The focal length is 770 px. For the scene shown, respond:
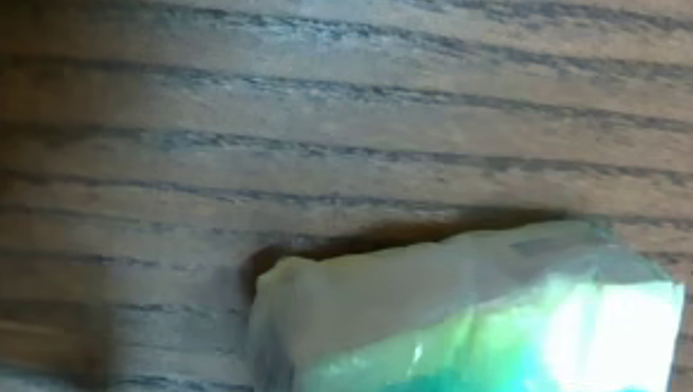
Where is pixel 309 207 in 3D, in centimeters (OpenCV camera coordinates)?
(-0.5, 0.2, 10.6)

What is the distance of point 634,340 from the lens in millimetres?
97

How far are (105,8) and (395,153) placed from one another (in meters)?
0.042

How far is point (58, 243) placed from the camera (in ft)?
0.320

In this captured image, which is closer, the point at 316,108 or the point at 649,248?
the point at 316,108

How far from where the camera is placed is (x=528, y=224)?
0.117 m

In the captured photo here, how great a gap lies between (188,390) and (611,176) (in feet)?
0.231

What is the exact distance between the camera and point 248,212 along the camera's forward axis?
0.104 m

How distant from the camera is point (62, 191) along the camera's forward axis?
0.096 m

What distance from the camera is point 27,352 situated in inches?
3.96

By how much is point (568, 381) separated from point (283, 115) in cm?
4.9

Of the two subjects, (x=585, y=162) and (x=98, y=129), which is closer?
(x=98, y=129)

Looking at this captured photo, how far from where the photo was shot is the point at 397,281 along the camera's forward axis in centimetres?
9.8

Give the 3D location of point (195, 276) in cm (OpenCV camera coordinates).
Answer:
(-2.1, 1.1, 10.4)

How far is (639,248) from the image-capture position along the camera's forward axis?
0.407 ft

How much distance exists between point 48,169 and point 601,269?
0.071 metres

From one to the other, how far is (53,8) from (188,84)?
18 mm

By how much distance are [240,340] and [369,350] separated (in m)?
0.030

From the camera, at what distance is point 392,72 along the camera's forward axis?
10.4cm

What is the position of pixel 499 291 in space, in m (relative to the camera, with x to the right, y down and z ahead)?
(0.018, 0.012, 0.094)

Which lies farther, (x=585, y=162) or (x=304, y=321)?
(x=585, y=162)
